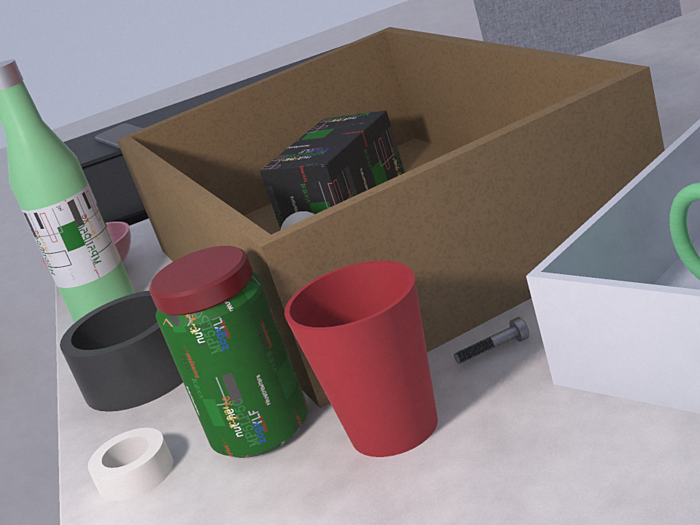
[request] Say whether pixel (539, 255) is located less than 40cm from the camera that shot this. Write 1 for yes and 0 for no.
[reply] 0
[request] The box at (332, 164) farther than pixel (512, 273) by? I need it in centimeters. Number only.
[reply] 19.3
[request] What depth would a depth sensor at the camera report for the cup at (369, 354)? I need it in centimeters. Number only.
[reply] 57.2
[request] If I'm looking through this camera, how far away is the bolt at (495, 340)? I need it in centimeters. Number only.
[reply] 67.3
